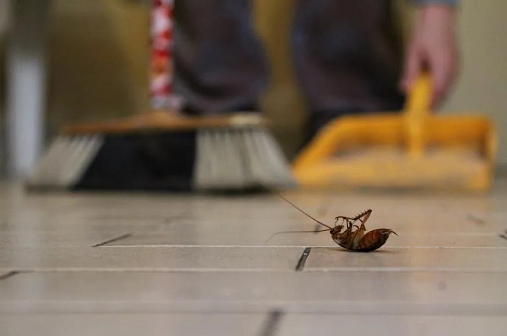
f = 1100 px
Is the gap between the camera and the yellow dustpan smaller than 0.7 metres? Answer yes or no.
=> no
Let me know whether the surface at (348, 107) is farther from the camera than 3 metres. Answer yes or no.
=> no
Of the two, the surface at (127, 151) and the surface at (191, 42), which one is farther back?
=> the surface at (191, 42)
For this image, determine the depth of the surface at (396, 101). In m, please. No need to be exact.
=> approx. 1.5 metres
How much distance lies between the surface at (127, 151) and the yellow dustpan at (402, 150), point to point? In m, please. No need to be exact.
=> approx. 0.3 metres
